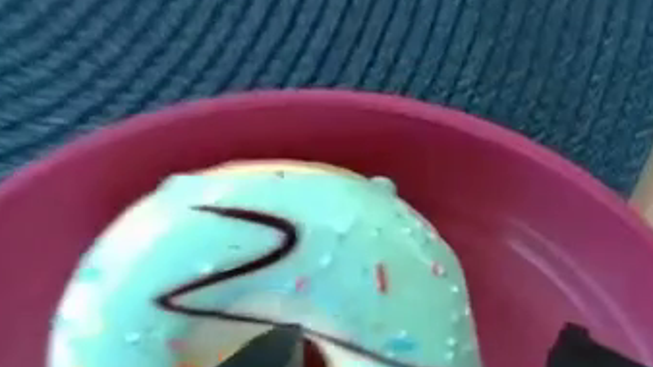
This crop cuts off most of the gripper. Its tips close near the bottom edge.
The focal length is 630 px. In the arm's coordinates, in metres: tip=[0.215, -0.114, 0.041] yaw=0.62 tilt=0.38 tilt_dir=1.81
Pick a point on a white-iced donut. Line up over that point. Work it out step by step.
White-iced donut: pixel (333, 265)
Spot straight below the gripper: (432, 358)
Offset right in the image ≈ -0.018 m
Offset up in the image ≈ 0.016 m
Image right, in the arm's axes = (cos(yaw), sin(yaw)) = (cos(0.62), sin(0.62)) = (0.814, 0.581)
Image up, in the arm's axes = (-sin(yaw), cos(yaw)) = (-0.581, 0.814)
Move = offset right * image right + offset up * image up = -0.018 * (0.814, 0.581) + 0.016 * (-0.581, 0.814) = (-0.024, 0.003) m
Goal = tip + move = (0.215, -0.114) + (-0.024, 0.003) = (0.191, -0.111) m
Length of the move = sqrt((-0.024)^2 + 0.003^2) = 0.024 m
Lined up before moving (within 0.02 m)? 0.024 >= 0.02, so no
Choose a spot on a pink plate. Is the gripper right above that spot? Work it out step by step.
Pink plate: pixel (603, 284)
Spot straight below the gripper: (432, 358)
Offset right in the image ≈ 0.043 m
Offset up in the image ≈ 0.011 m
Image right, in the arm's axes = (cos(yaw), sin(yaw)) = (cos(0.62), sin(0.62)) = (0.814, 0.581)
Image up, in the arm's axes = (-sin(yaw), cos(yaw)) = (-0.581, 0.814)
Move = offset right * image right + offset up * image up = 0.043 * (0.814, 0.581) + 0.011 * (-0.581, 0.814) = (0.029, 0.034) m
Goal = tip + move = (0.215, -0.114) + (0.029, 0.034) = (0.244, -0.080) m
Length of the move = sqrt(0.029^2 + 0.034^2) = 0.045 m
Lined up (within 0.02 m)? 0.045 >= 0.02, so no
